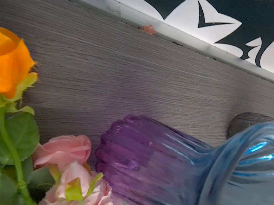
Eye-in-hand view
what depth is the spot at (196, 41) at
0.351m.
How much distance separates the camera from the spot at (190, 1)?
0.280m.
How far back from the lens is the spot at (1, 54)?
0.193m.
Compared with the spot at (187, 80), is the spot at (1, 16) closer to the camera?
Yep.
Estimate the real-world distance between the spot at (241, 84) and the spot at (196, 41).
0.153m.
Measure how far the spot at (31, 24) and the spot at (187, 80) are from each other.
0.228m.
does the camera sit more than 0.2m from the spot at (241, 84)
Yep.
